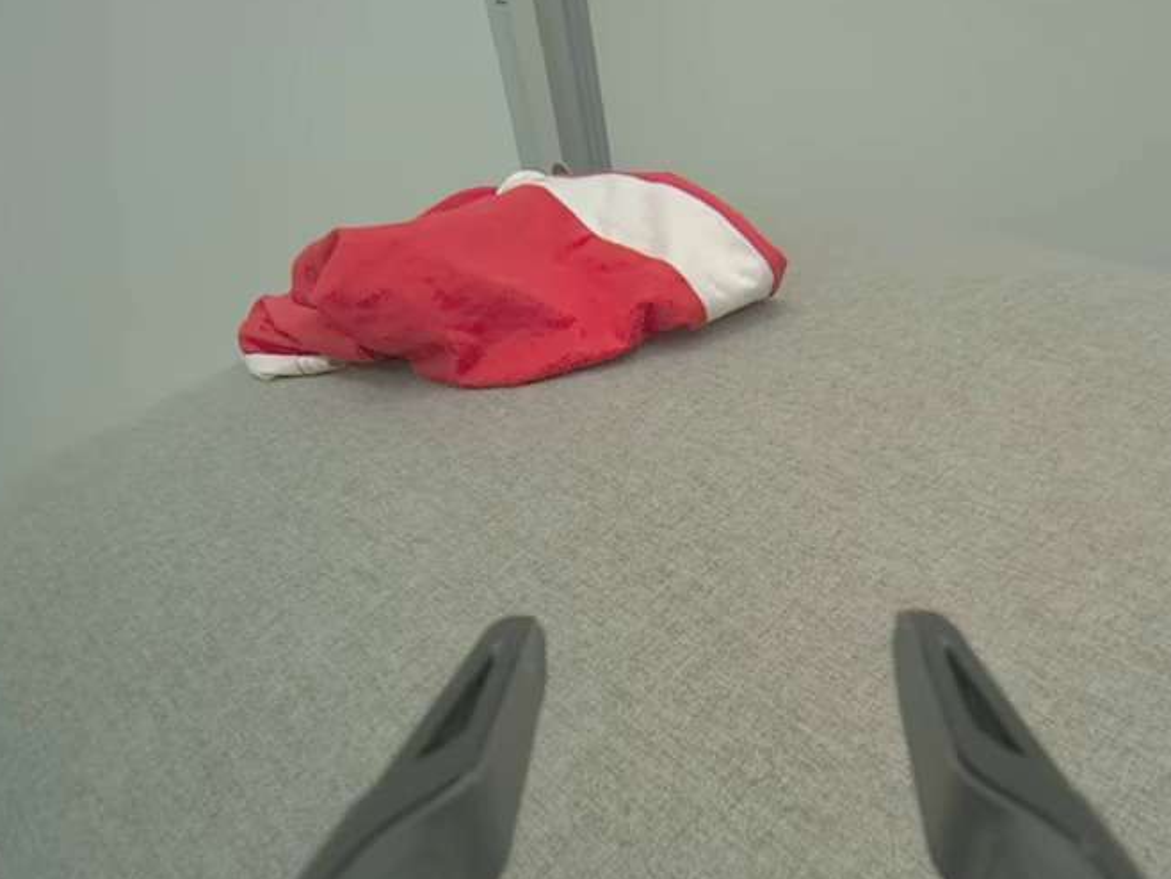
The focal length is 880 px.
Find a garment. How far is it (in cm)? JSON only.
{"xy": [540, 273], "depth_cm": 36.3}
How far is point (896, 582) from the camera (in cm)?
23.6
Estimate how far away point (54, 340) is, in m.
0.649
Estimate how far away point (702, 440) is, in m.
0.301
